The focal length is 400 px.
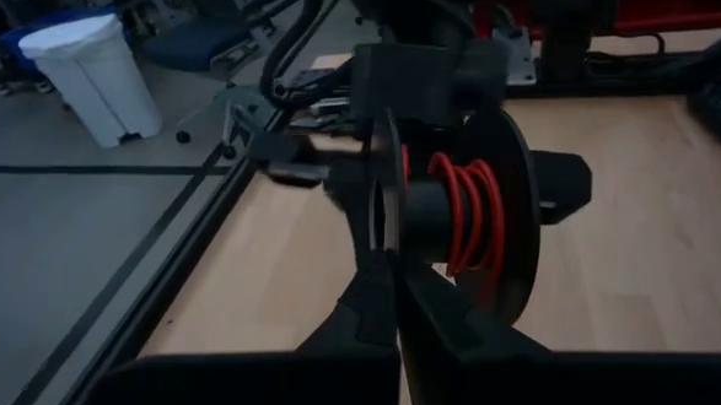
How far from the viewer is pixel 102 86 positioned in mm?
2067

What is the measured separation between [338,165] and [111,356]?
0.784 feet

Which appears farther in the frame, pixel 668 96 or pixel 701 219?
pixel 668 96

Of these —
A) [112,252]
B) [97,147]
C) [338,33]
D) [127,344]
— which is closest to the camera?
[127,344]

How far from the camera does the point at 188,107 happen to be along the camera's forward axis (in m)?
2.49

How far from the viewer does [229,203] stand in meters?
0.44

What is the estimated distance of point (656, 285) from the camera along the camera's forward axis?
0.29 meters

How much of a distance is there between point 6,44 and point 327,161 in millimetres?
3106

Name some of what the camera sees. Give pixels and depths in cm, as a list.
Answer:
- black spool (428,219): 11.9 cm

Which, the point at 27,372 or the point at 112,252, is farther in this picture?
the point at 112,252

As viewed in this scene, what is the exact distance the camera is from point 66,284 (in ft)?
4.96

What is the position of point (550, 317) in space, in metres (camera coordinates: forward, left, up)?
(0.287, -0.139, -0.084)

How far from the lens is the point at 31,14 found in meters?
2.78

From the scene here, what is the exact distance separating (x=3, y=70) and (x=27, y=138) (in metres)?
1.01

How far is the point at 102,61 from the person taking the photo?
1986mm

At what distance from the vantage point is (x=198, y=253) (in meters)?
0.39

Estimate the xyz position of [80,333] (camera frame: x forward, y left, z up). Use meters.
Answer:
(1.329, 0.939, -0.439)

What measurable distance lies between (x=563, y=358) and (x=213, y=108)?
251.2 cm
